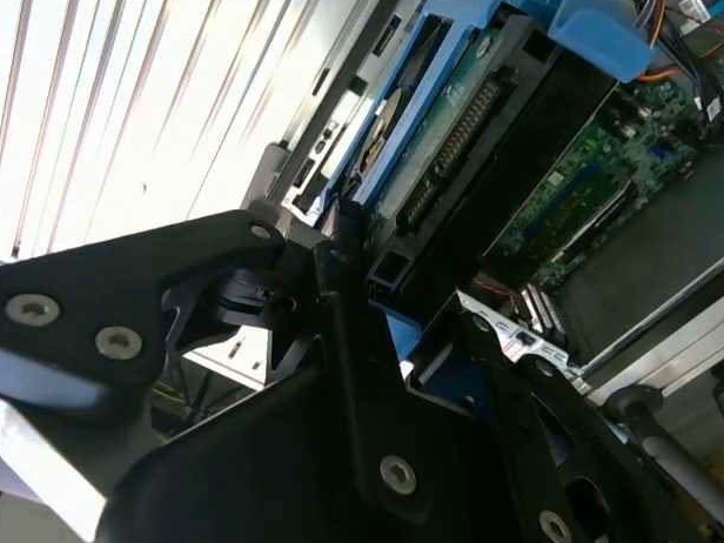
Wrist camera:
How far away from the viewer does the spot at [247, 189] sit?
1. 14.6 in
2. 21.2 in
Answer: 2.
What is the depth value of the spot at [414, 153]?
1. 5.1 in
2. 2.6 in
3. 3.7 in
Answer: 1.
how far is it the spot at [247, 189] to the spot at [525, 78]
1. 18.5 in
2. 30.8 in
3. 11.2 in
4. 6.7 in
Answer: 1.
Range to the spot at [718, 429]?
1. 80.2 in
2. 43.0 in
3. 23.1 in
Answer: 1.
Measure the straight-line distance from the spot at [58, 288] to the spot at [508, 148].
1. 1.7 in
2. 3.8 in
3. 2.6 in
4. 1.2 in
Answer: 2.
